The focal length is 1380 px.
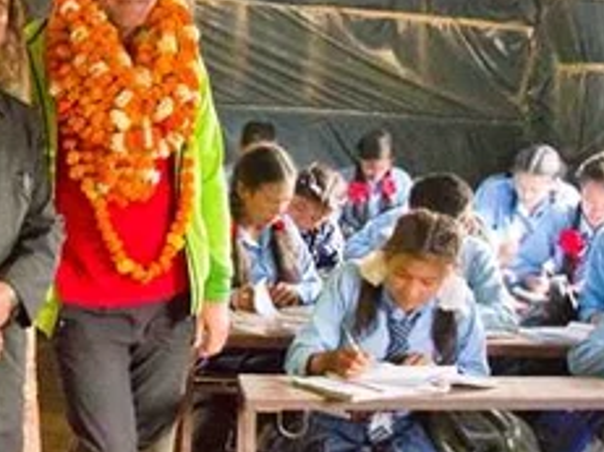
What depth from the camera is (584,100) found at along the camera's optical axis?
9.07 m

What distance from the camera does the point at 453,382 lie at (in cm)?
412

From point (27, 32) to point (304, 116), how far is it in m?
6.20

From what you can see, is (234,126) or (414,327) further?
(234,126)

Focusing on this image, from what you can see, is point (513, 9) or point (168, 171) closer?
point (168, 171)

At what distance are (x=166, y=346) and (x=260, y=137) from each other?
4.57 meters

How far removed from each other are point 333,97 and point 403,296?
5446 millimetres

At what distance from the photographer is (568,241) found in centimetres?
680

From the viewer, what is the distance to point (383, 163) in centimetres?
797

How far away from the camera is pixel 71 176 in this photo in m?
3.46

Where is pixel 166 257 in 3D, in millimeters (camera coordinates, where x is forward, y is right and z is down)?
(3534, -347, 81)

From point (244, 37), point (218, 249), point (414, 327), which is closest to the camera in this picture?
point (218, 249)

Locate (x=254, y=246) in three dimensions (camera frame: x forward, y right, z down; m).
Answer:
(5.61, -0.19, 0.08)

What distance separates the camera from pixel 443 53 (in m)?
9.74

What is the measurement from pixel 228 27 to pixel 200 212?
5933 millimetres

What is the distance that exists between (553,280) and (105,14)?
3.49 meters

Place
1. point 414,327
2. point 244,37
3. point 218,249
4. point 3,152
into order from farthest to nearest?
1. point 244,37
2. point 414,327
3. point 218,249
4. point 3,152

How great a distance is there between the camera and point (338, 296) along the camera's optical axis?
4.35 m

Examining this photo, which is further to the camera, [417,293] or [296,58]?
[296,58]

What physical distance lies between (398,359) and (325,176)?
2060 millimetres

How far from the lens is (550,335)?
524cm

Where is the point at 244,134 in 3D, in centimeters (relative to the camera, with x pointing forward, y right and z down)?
(862, -36, -57)

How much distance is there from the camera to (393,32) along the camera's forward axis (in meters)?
9.65
